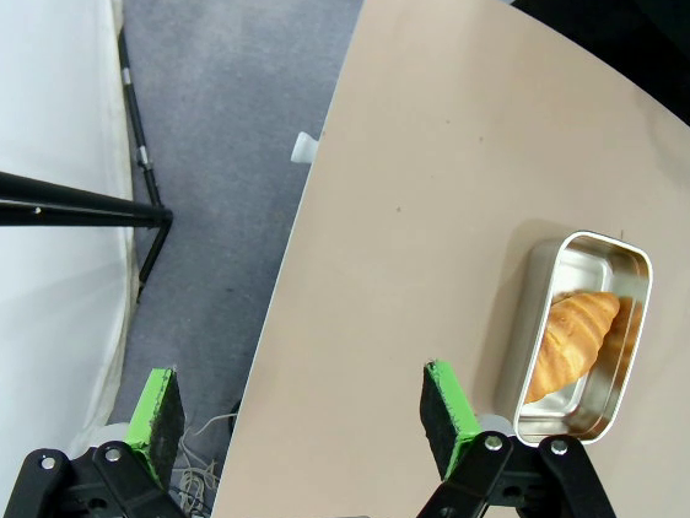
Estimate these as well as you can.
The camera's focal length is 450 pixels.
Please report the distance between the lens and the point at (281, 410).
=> 347 millimeters
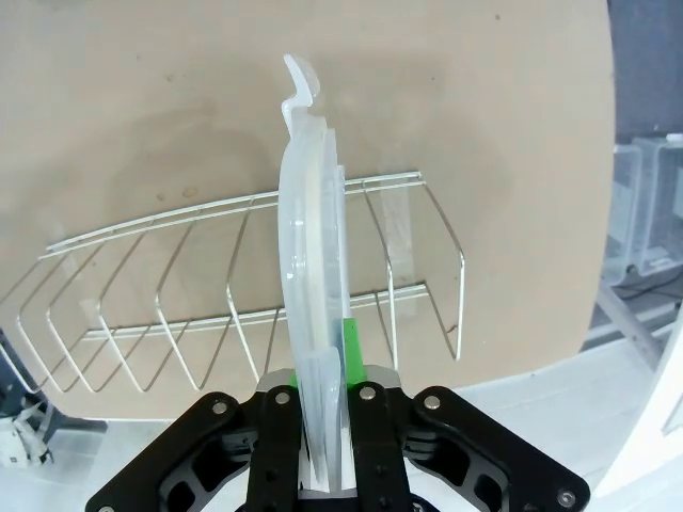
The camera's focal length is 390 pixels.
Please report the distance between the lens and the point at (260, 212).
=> 255 millimeters
